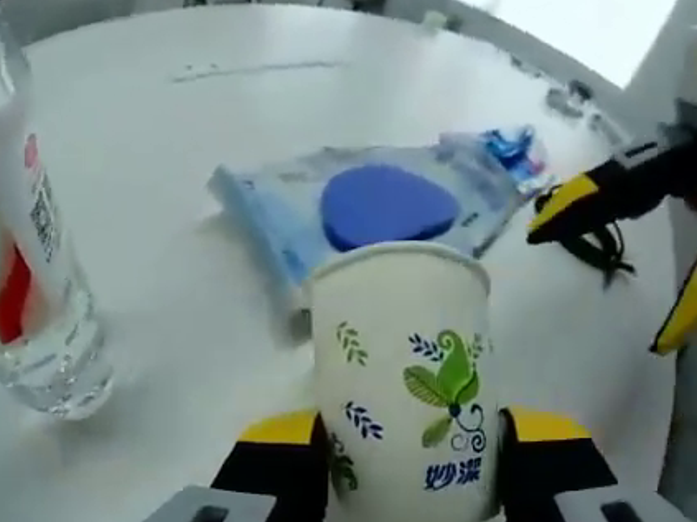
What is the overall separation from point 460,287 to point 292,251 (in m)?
0.11

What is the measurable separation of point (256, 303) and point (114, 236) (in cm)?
10.2

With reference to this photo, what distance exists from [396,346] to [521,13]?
8.781 ft

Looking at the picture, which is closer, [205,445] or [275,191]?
[205,445]

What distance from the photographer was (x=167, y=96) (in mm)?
300

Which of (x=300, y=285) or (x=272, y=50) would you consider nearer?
(x=300, y=285)

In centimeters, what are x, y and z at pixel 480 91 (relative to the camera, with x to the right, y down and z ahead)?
(24.4, -33.0, 58.1)

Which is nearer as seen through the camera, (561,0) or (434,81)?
(434,81)

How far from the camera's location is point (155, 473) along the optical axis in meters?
0.10

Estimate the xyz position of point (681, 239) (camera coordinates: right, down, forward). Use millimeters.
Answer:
(2081, -145, 1452)

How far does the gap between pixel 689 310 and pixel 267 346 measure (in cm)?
17.9

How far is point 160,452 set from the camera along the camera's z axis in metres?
0.11

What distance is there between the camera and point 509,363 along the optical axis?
175 mm

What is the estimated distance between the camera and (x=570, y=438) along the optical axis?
0.230 feet

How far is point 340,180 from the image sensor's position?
0.23 m

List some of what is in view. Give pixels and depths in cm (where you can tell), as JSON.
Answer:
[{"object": "flat clear pouch", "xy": [275, 208]}, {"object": "paper cup", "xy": [404, 386], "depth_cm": 8.5}, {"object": "white counter", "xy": [170, 155], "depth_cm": 23.4}]

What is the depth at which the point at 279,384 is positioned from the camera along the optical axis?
0.14 metres

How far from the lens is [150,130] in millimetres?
252
